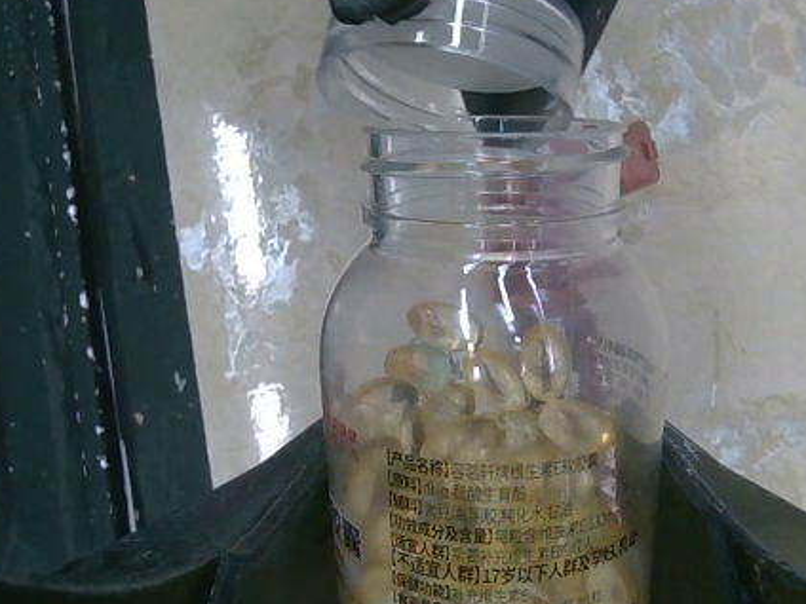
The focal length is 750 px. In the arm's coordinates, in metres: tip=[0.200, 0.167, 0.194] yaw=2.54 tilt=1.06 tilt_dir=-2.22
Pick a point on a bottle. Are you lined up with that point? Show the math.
Bottle: pixel (495, 344)
Going straight down, the gripper lands at: (496, 422)
Offset right in the image ≈ -0.005 m
Offset up in the image ≈ 0.005 m
Image right, in the arm's axes = (cos(yaw), sin(yaw)) = (cos(2.54), sin(2.54)) = (-0.824, 0.566)
Image up, in the arm's axes = (-sin(yaw), cos(yaw)) = (-0.566, -0.824)
Move = offset right × image right + offset up × image up = -0.005 × (-0.824, 0.566) + 0.005 × (-0.566, -0.824) = (0.001, -0.007) m
Goal = tip + move = (0.200, 0.167) + (0.001, -0.007) = (0.201, 0.160) m
Length of the move = √(0.001² + (-0.007)²) = 0.007 m
Lined up (within 0.02 m)? 0.007 < 0.02, so yes
